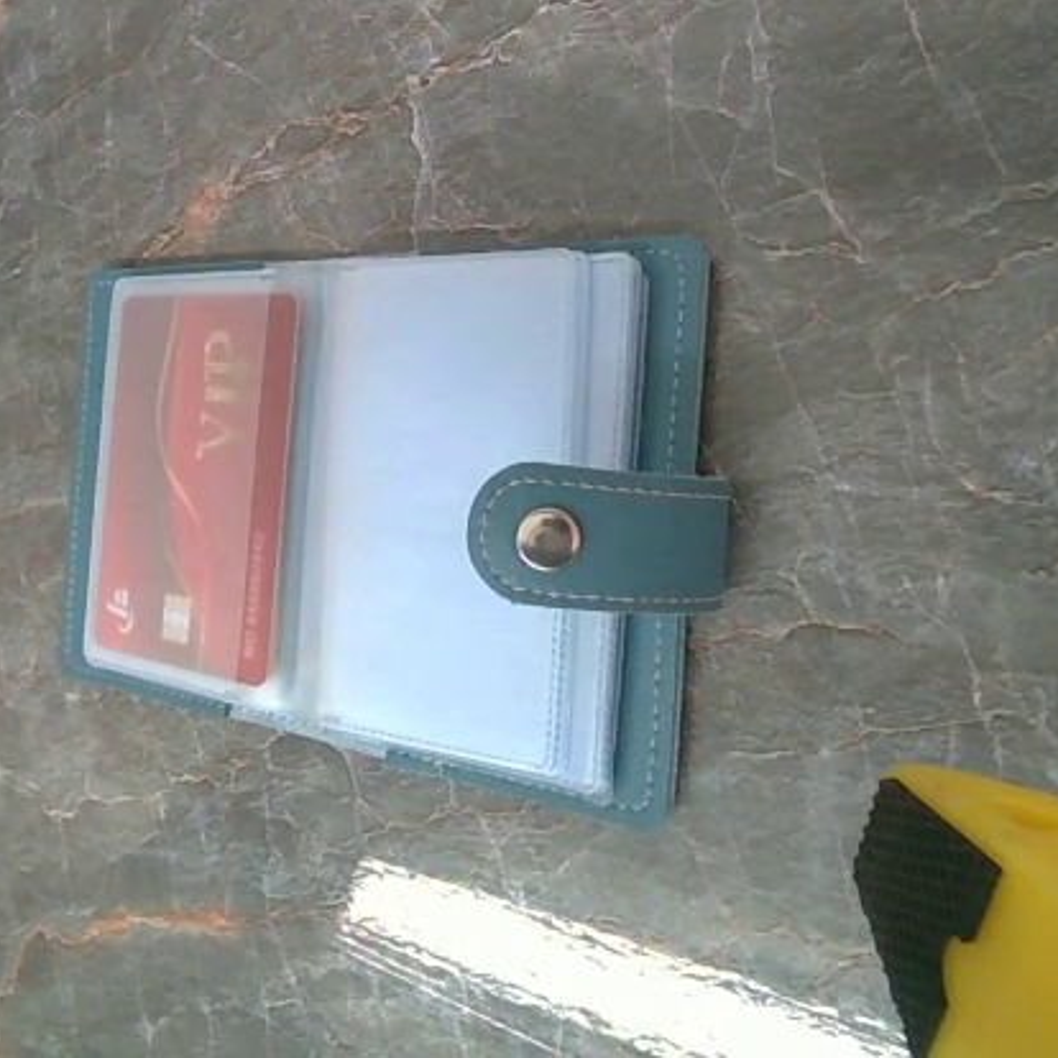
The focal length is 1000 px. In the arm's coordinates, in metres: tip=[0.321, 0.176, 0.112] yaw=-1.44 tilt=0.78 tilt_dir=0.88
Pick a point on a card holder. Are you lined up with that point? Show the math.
Card holder: pixel (668, 599)
Spot straight below the gripper: (711, 681)
Error right in the image ≈ -0.001 m
Error up in the image ≈ 0.015 m
Image right, in the arm's axes = (cos(yaw), sin(yaw)) = (cos(-1.44), sin(-1.44)) = (0.130, -0.991)
Image up, in the arm's axes = (-sin(yaw), cos(yaw)) = (0.991, 0.130)
Move = error right × image right + error up × image up = -0.001 × (0.130, -0.991) + 0.015 × (0.991, 0.130) = (0.015, 0.003) m
Target = tip + move = (0.321, 0.176) + (0.015, 0.003) = (0.336, 0.179) m
Length of the move = √(0.015² + 0.003²) = 0.015 m
Lined up (within 0.02 m)? 0.015 < 0.02, so yes
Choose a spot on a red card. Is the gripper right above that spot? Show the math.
Red card: pixel (195, 484)
Spot straight below the gripper: (711, 681)
Error right in the image ≈ -0.113 m
Error up in the image ≈ 0.036 m
Image right, in the arm's axes = (cos(yaw), sin(yaw)) = (cos(-1.44), sin(-1.44)) = (0.130, -0.991)
Image up, in the arm's axes = (-sin(yaw), cos(yaw)) = (0.991, 0.130)
Move = error right × image right + error up × image up = -0.113 × (0.130, -0.991) + 0.036 × (0.991, 0.130) = (0.021, 0.117) m
Target = tip + move = (0.321, 0.176) + (0.021, 0.117) = (0.342, 0.293) m
Length of the move = √(0.021² + 0.117²) = 0.119 m
Lined up (within 0.02 m)? 0.119 ≥ 0.02, so no
